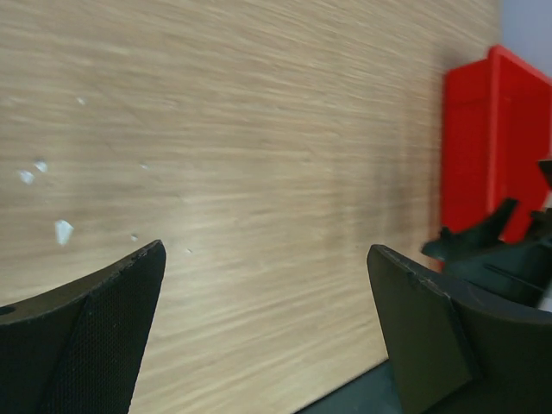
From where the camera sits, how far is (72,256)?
0.752 feet

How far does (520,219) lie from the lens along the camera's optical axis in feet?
2.225

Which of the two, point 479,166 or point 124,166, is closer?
point 124,166

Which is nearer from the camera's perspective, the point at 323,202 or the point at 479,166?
the point at 323,202

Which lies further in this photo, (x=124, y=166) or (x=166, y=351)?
(x=166, y=351)

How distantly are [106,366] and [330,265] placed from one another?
31.3 cm

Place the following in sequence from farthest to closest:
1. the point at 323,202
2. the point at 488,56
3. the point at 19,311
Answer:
the point at 488,56, the point at 323,202, the point at 19,311

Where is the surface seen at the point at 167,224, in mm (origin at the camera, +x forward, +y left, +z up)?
(270, 87, -13)

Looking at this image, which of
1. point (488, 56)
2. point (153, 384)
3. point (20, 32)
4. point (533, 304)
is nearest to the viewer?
point (20, 32)

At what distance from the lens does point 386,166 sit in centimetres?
45.1

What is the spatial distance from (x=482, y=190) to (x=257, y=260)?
14.27 inches

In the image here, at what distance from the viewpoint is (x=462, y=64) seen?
1.902 feet

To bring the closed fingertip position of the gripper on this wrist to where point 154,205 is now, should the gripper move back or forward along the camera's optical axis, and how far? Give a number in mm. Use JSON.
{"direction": "forward", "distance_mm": 113}

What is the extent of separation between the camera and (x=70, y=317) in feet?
0.259

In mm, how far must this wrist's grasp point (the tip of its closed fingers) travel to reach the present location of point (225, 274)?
165

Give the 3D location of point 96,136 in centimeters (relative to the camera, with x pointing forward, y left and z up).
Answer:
(23.6, 12.7, 5.1)

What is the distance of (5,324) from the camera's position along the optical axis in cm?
6.4

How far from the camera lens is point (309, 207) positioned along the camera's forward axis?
36.5cm

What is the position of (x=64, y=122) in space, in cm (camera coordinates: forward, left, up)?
(22.3, 14.2, 5.8)

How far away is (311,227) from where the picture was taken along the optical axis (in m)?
0.368

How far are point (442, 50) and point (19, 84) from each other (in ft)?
1.846

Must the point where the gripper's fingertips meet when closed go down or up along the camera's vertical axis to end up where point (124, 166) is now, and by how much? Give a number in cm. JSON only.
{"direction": "up", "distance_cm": 5.0}

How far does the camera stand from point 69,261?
228 mm

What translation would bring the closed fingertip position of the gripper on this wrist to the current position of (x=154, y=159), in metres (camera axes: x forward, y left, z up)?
(0.112, 0.091, 0.056)

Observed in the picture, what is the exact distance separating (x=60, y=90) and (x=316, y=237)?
0.266 metres

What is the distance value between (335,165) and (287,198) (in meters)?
0.081

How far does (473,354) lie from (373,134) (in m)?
0.385
